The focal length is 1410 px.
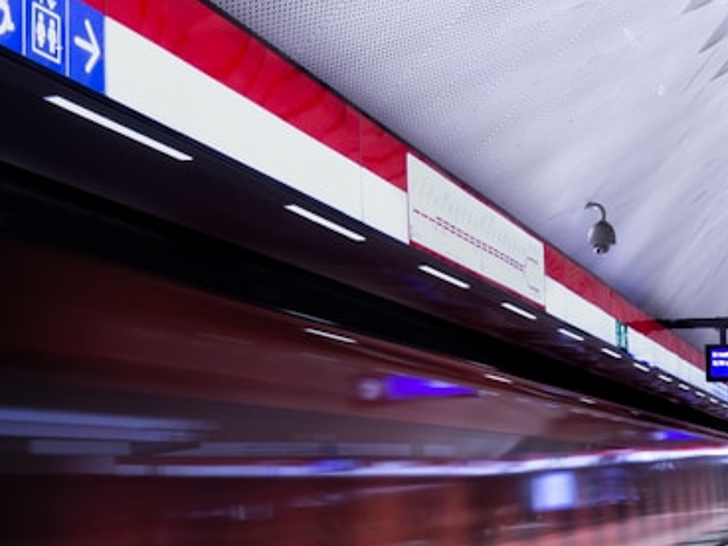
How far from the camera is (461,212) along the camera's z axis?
508 inches

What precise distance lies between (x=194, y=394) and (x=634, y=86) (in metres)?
8.54

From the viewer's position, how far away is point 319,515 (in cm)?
1024

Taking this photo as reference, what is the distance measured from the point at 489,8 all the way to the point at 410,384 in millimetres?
3661

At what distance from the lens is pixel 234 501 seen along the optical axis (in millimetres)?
8898

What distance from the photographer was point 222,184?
7971 mm

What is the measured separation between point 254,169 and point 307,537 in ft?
10.3

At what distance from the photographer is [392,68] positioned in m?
10.8

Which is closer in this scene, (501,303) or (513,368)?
(501,303)

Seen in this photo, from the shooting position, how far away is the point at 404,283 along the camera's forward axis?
12.5m

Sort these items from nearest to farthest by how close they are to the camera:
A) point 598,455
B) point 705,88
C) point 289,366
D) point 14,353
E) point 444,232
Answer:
point 14,353 → point 289,366 → point 444,232 → point 705,88 → point 598,455

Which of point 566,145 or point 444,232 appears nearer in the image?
point 444,232

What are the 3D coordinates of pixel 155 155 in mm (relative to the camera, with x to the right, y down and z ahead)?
(-1056, -603, 7275)

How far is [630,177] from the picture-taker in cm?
1874

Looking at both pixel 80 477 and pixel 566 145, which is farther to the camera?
pixel 566 145

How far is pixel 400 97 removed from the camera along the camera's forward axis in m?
11.4

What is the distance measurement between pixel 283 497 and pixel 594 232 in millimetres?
8407

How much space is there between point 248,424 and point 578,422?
13.2 meters

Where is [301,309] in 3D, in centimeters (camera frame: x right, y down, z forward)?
(-46, 27, 1062)

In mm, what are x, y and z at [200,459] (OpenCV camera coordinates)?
(-950, 1096, 8466)

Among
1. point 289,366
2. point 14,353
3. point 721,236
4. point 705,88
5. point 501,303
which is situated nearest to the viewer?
point 14,353

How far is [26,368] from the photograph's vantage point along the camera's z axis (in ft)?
22.2

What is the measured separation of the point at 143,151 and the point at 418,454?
631 cm
